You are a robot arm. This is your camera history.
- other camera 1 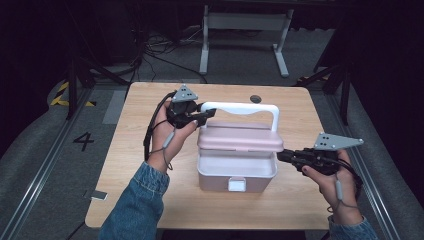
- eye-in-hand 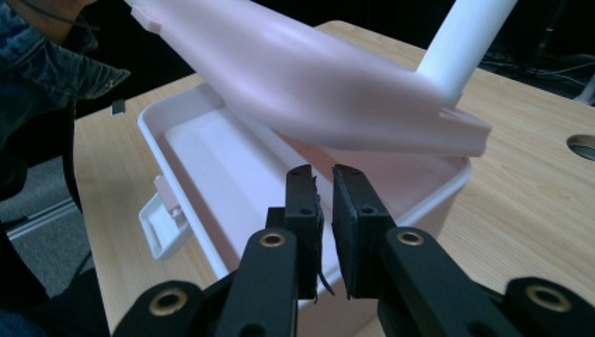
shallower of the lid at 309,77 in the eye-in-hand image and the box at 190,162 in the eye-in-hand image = lid
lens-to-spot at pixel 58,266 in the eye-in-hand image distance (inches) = 44
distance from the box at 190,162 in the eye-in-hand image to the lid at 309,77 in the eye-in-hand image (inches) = 7
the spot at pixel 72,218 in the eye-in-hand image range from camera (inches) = 50
